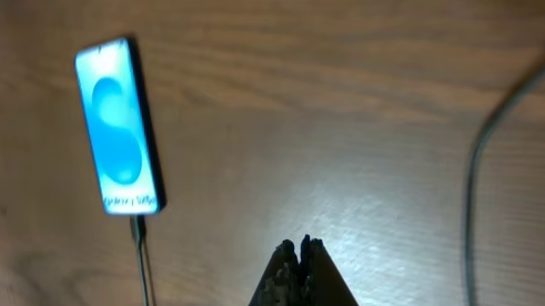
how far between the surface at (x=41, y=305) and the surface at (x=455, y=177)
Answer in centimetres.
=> The direct distance between the surface at (x=41, y=305) and the surface at (x=455, y=177) works out to 48.4 cm.
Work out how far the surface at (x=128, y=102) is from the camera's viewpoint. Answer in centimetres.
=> Along the camera's viewing axis, the surface at (x=128, y=102) is 32.0 cm out.
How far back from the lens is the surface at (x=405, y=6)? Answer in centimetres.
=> The camera is separated from the surface at (x=405, y=6) by 22.1 cm.
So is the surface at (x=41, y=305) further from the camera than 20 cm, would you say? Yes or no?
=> yes
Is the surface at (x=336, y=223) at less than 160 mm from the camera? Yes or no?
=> no
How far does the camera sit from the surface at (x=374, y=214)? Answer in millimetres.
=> The z-distance from the camera to the surface at (x=374, y=214) is 252 mm.
